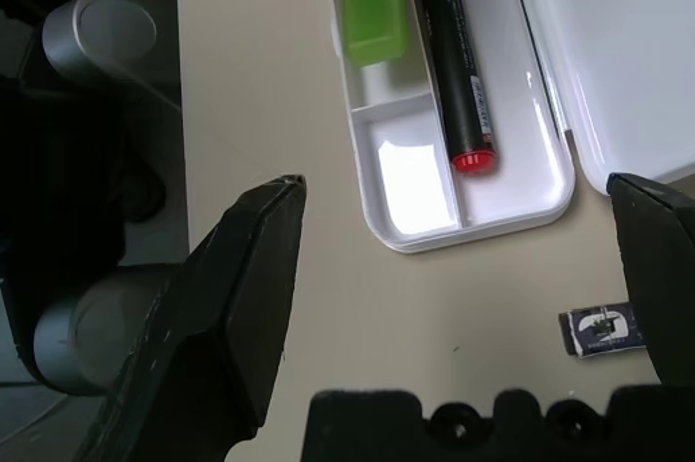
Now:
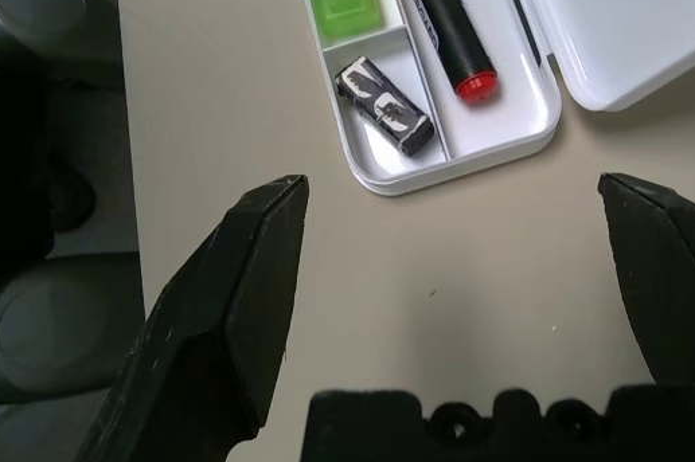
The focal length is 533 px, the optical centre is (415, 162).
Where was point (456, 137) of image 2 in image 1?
[472, 203]
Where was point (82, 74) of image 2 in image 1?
[152, 95]
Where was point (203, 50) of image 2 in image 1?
[247, 102]
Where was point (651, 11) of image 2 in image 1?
[664, 104]
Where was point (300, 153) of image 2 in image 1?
[327, 207]
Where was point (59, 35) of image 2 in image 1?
[133, 61]
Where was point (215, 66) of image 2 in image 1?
[257, 118]
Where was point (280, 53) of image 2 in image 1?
[315, 109]
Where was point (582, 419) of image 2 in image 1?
on the gripper
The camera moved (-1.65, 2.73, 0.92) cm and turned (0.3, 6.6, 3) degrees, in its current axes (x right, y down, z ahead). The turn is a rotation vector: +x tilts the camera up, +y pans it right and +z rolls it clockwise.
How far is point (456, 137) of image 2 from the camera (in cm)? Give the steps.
Match in image 1: (472, 203)
Lens distortion: small
Without the rotation = (472, 203) rotated by (-0.3, -6.6, -3) degrees = (413, 204)
Disparity in y = 204 - 137 = 67 px
Pixels from centre = 204 - 162 = 42 px
Depth = (focal length · move down - pixels from centre · move ahead) / disparity = (533 · 2.73 - 42 · 0.92) / 67 = (1455.09 - 38.64) / 67 = 1416.45 / 67 = 21.1 cm
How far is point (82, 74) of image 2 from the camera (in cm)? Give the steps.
Match in image 1: (152, 95)
Lens distortion: small
Without the rotation = (152, 95) rotated by (-0.3, -6.6, -3) degrees = (67, 110)
Disparity in y = 110 - 74 = 36 px
Pixels from centre = 110 - 162 = -52 px
Depth = (focal length · move down - pixels from centre · move ahead) / disparity = (533 · 2.73 - (-52) · 0.92) / 36 = (1455.09 - (-47.84)) / 36 = 1502.93 / 36 = 41.7 cm
